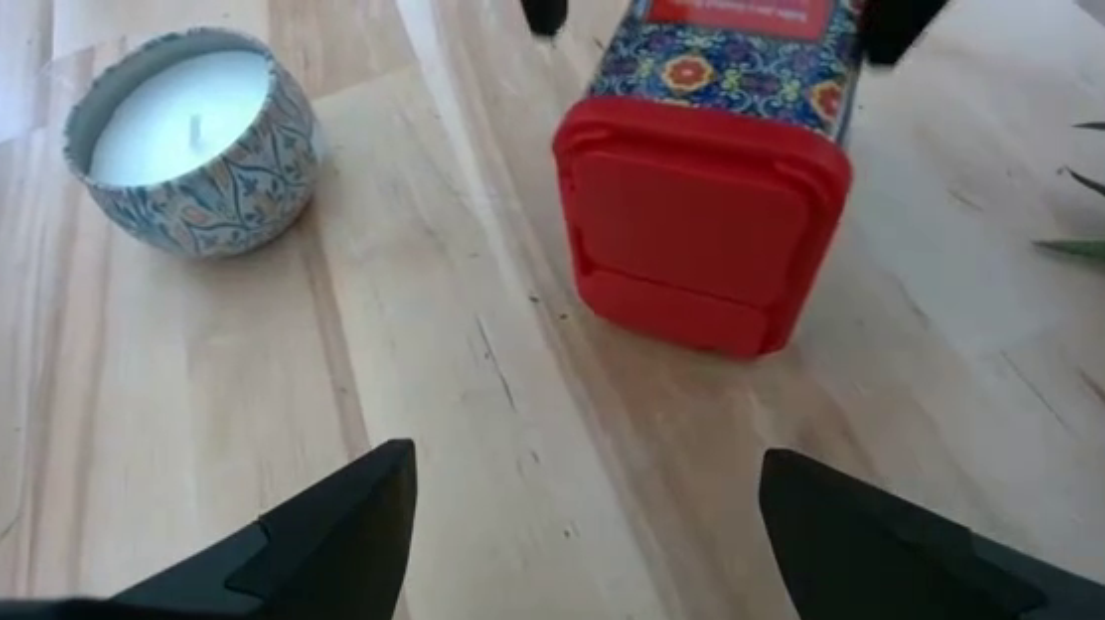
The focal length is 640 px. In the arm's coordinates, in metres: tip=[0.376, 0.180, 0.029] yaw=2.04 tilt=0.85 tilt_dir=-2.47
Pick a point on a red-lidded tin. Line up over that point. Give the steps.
Red-lidded tin: at (704, 171)
Where the gripper would land: (617, 516)
Error right in the image ≈ 0.022 m
Error up in the image ≈ 0.041 m
Image right, in the arm's axes = (cos(yaw), sin(yaw)) = (cos(2.04), sin(2.04)) = (-0.452, 0.892)
Image up, in the arm's axes = (-sin(yaw), cos(yaw)) = (-0.892, -0.452)
Move = error right * image right + error up * image up = 0.022 * (-0.452, 0.892) + 0.041 * (-0.892, -0.452) = (-0.047, 0.001) m
Target = tip + move = (0.376, 0.180) + (-0.047, 0.001) = (0.329, 0.181) m
Length of the move = sqrt((-0.047)^2 + 0.001^2) = 0.047 m
Lined up before moving (within 0.02 m)? 0.047 >= 0.02, so no
